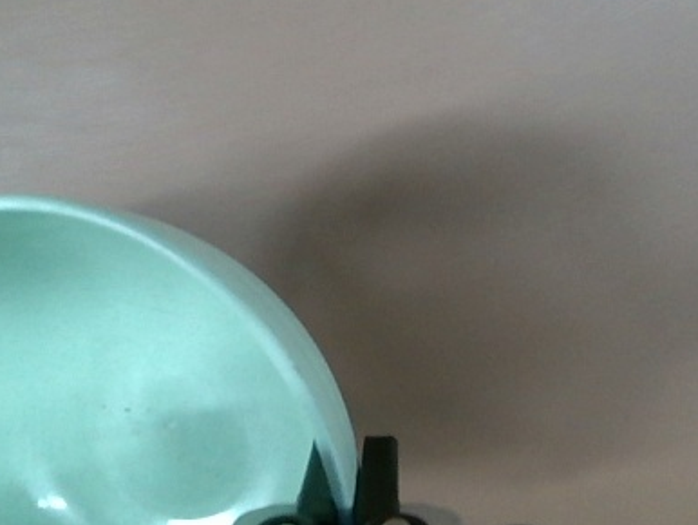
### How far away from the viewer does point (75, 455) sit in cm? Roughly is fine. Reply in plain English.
Point (75, 455) has a depth from the camera of 20 cm.

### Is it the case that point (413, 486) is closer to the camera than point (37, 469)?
No

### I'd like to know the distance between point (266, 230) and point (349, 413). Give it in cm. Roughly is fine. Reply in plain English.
A string stretched from point (266, 230) to point (349, 413) would measure 7 cm.

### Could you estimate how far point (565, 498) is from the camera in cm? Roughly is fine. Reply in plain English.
In camera coordinates, point (565, 498) has a depth of 26 cm.

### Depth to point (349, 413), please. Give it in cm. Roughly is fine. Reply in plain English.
Along the camera's viewing axis, point (349, 413) is 27 cm out.

